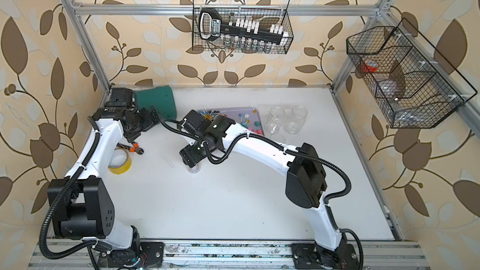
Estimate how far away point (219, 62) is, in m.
1.150
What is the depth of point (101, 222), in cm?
44.1
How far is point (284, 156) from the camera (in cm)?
53.3
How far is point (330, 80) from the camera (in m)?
1.235
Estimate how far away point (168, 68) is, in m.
1.179
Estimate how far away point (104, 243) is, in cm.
53.9
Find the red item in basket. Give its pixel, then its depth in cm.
(371, 67), 82.5 cm
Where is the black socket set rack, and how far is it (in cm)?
(240, 35), 87.1 cm
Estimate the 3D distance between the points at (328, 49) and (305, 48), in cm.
10.5
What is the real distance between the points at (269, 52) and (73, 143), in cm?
85.9
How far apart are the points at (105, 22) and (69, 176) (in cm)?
75.0
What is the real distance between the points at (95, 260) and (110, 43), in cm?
83.7
